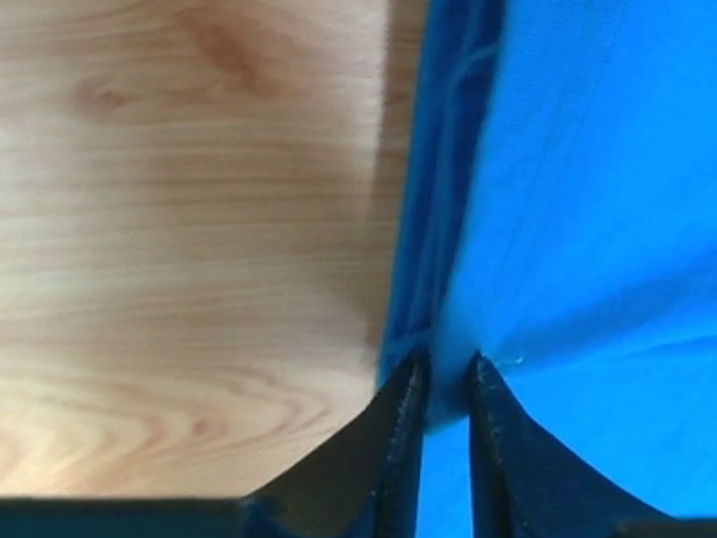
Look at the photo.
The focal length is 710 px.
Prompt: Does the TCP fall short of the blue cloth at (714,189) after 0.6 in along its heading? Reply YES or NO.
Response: YES

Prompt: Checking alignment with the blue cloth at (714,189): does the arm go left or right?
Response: right

